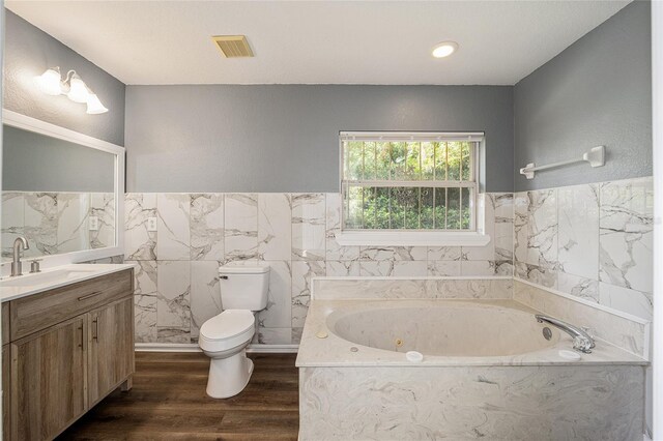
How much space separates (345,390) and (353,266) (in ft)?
3.79

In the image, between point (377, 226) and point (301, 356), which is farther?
point (377, 226)

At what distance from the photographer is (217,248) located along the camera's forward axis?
2639mm

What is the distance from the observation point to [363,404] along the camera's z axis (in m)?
1.53

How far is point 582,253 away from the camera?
6.29 feet

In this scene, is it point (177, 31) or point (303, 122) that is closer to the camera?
point (177, 31)

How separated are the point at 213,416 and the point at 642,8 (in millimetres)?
3158

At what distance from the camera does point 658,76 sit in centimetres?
67

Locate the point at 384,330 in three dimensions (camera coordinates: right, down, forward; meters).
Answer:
(0.39, 0.80, 2.32)

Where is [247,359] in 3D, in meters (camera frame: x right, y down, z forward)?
(-0.61, 1.01, 2.32)

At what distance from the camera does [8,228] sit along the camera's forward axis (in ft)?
5.86

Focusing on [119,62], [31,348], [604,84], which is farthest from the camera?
[119,62]

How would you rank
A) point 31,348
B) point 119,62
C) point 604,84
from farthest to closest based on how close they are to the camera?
point 119,62 → point 604,84 → point 31,348

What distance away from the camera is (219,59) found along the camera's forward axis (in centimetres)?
224

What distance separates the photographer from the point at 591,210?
1857mm

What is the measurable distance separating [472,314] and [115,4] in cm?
294

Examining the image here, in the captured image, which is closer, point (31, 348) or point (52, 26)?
point (31, 348)

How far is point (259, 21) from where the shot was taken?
1.83 metres

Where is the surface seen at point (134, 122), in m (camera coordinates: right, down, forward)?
(-1.64, -0.81, 2.65)

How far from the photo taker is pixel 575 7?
1.71 meters

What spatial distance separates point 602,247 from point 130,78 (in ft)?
11.3

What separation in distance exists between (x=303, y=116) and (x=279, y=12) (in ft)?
2.98

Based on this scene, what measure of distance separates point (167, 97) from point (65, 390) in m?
2.13
